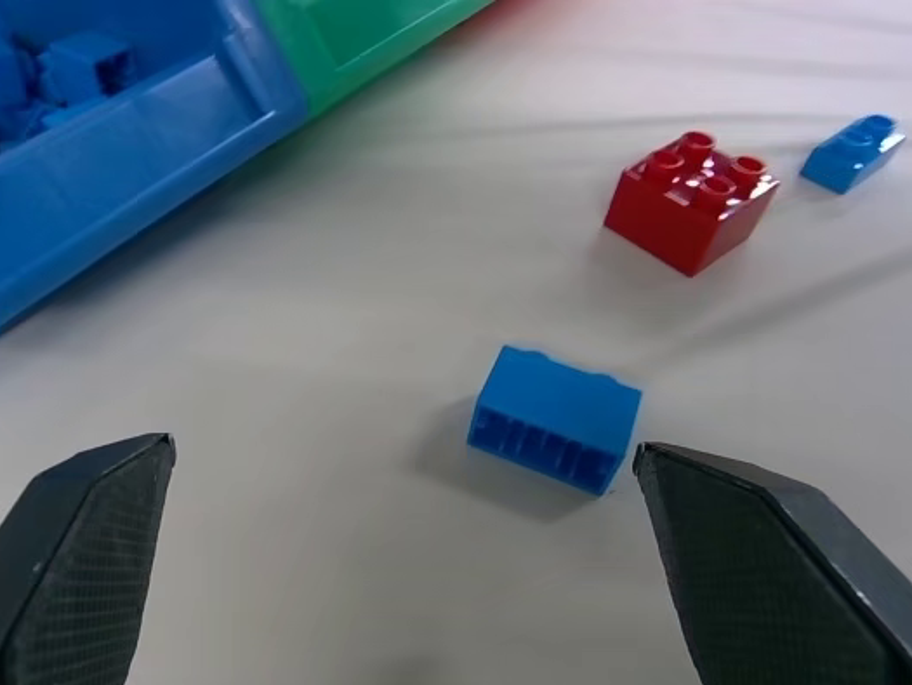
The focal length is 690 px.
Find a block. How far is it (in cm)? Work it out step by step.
Location: (690, 200)
Edges: (634, 164), (750, 233)
Apparent size = sqrt((750 - 634)**2 + (233 - 164)**2) = 135 px
True size ~ 4.0 cm
Depth = focal length * true size / apparent size = 690 * 4.0 / 135 = 20.4 cm
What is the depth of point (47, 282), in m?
0.15
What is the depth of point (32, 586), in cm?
6.1
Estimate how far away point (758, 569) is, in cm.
7.3
